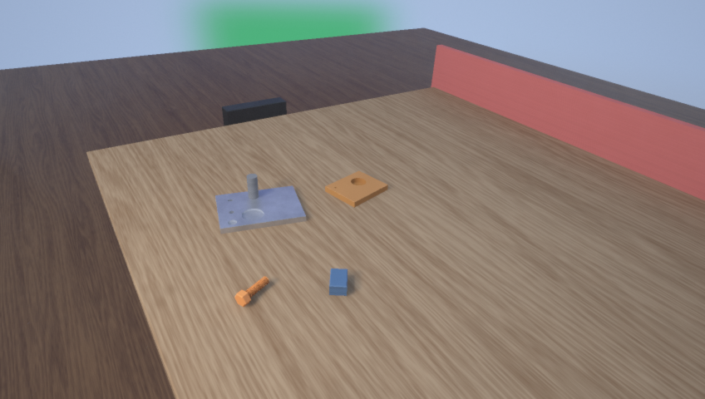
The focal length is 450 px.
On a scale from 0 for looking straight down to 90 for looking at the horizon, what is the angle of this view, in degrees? approx. 58°
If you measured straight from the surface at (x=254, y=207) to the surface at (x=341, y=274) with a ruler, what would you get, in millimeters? approx. 237mm
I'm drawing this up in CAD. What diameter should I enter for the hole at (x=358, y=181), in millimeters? approx. 30mm
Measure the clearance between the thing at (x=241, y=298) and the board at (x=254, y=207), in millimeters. approx. 136mm
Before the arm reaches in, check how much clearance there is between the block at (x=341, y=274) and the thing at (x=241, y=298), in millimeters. approx. 85mm
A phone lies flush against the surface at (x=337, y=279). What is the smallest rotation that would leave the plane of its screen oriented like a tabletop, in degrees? approx. 0°
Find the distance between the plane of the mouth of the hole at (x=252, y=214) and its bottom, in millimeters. approx. 4mm
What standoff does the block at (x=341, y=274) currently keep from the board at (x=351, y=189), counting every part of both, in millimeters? approx. 192mm
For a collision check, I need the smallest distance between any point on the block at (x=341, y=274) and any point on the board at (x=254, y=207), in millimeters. approx. 151mm
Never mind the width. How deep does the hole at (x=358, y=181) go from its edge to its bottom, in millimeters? approx. 10mm
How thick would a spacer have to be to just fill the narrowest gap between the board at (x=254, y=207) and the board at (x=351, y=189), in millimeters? approx. 59mm
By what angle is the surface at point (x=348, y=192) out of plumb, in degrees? approx. 90°
